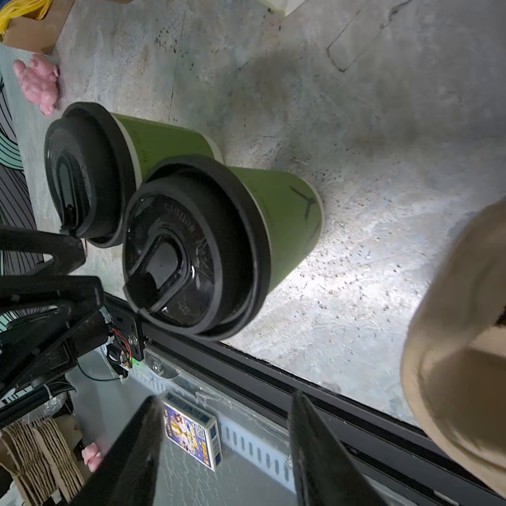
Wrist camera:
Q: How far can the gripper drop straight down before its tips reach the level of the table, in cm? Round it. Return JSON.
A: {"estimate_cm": 15}
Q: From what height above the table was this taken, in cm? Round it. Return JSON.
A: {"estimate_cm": 20}
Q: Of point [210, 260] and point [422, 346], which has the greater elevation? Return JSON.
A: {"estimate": "point [210, 260]"}
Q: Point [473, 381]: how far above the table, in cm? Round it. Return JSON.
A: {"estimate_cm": 6}
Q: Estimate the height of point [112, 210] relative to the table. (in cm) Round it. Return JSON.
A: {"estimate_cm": 11}
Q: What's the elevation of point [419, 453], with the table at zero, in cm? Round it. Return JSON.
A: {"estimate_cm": 0}
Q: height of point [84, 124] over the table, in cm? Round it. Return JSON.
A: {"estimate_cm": 11}
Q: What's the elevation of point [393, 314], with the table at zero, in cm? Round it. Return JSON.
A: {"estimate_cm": 0}
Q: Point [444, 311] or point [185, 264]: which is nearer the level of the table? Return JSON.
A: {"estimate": "point [444, 311]"}
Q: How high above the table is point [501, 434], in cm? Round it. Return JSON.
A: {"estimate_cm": 7}
